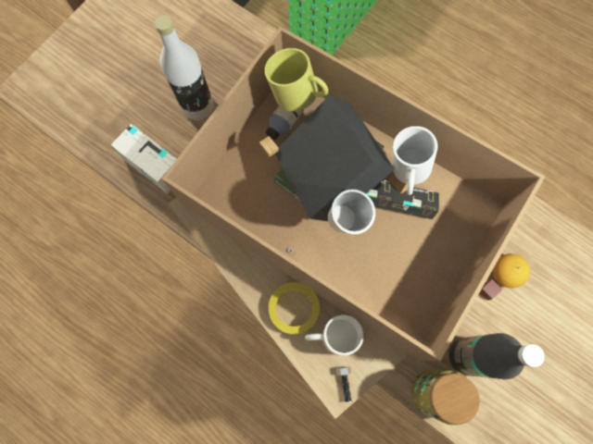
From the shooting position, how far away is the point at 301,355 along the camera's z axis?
3.338ft

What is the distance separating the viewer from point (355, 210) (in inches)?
37.64

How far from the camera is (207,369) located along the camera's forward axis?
190.3 cm

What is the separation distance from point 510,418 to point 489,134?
1.453 metres

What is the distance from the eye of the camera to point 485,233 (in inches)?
42.43

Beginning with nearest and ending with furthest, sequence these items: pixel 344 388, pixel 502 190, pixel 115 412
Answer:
pixel 344 388 < pixel 502 190 < pixel 115 412

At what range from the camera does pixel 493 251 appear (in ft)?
3.062

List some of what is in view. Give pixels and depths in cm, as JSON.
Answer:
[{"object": "cup", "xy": [351, 213], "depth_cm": 96.5}, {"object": "box", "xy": [332, 157], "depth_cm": 94.5}]

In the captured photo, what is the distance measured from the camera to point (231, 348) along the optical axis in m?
1.923

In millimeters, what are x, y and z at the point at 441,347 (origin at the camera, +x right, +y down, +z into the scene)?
(252, 218, 866)

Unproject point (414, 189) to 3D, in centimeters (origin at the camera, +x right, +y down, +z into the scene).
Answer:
(25.1, -7.0, 105.7)

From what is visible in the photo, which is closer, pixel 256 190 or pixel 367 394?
pixel 256 190

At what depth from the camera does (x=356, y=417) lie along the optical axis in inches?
72.89

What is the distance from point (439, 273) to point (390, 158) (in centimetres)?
27.7

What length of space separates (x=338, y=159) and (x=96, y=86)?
25.37 inches

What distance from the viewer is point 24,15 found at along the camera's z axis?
233.3 cm

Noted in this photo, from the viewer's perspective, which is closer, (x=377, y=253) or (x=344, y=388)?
(x=344, y=388)

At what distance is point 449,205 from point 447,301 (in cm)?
21.0
